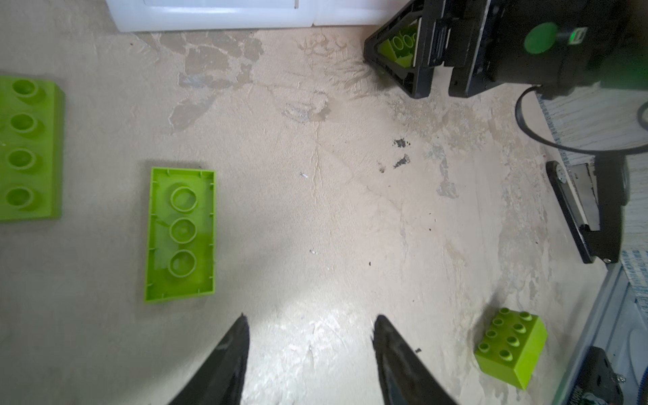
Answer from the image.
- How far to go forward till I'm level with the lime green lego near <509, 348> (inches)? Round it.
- 2 inches
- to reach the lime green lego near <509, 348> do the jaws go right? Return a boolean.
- true
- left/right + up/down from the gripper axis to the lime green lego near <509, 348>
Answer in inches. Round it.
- right 7 inches, then down 5 inches
